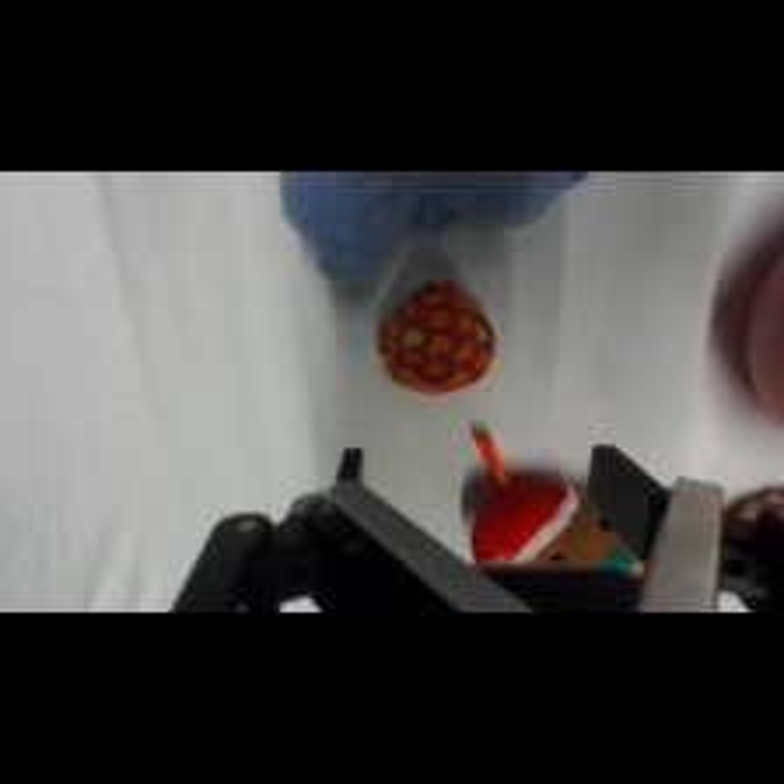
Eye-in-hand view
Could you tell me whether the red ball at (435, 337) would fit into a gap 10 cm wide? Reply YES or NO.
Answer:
YES
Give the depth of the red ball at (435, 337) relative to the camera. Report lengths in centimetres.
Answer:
About 22 cm
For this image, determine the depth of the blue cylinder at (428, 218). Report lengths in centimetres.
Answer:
About 22 cm
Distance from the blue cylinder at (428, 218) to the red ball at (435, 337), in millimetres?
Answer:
About 62 mm
